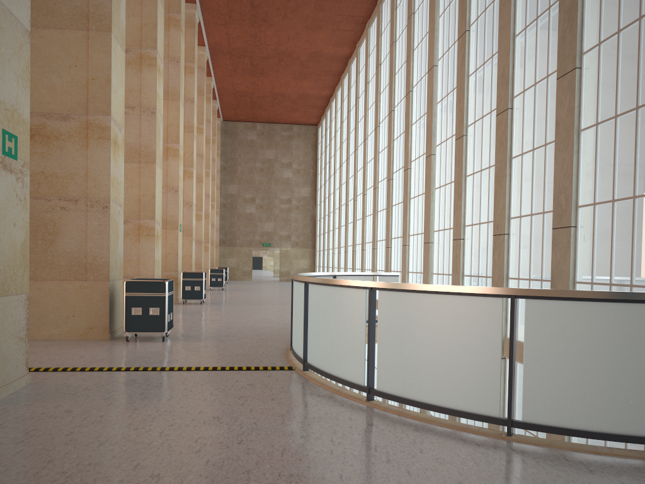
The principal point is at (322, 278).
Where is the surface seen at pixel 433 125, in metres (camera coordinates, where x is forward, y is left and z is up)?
(22.14, -4.39, 6.07)

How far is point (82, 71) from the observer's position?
544 inches

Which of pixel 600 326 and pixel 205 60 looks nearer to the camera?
pixel 600 326

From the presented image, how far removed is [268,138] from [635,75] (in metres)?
53.3

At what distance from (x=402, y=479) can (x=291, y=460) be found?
1.15m

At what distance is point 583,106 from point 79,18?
39.9ft

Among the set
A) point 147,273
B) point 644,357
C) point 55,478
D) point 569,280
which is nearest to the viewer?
point 55,478

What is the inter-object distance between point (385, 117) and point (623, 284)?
21727mm

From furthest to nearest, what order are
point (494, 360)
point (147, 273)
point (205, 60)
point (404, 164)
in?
point (205, 60)
point (404, 164)
point (147, 273)
point (494, 360)

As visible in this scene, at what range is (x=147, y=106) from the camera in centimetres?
2035

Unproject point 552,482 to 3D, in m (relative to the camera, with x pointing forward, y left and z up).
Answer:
(5.23, -2.16, -1.91)

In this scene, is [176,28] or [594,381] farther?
[176,28]

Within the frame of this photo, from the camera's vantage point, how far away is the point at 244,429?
6711 mm

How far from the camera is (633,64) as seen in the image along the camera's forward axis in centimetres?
1066

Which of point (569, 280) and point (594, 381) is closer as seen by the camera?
point (594, 381)

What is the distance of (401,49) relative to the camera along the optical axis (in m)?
27.5

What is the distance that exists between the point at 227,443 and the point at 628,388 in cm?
442

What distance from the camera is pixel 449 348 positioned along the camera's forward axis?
7.06 m

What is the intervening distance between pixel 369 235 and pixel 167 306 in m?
21.9

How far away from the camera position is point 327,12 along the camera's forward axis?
34052 mm

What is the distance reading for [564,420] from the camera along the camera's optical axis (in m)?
6.29

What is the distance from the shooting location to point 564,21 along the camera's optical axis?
12.8 m

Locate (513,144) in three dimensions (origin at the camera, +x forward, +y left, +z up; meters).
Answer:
(15.54, -5.31, 3.73)
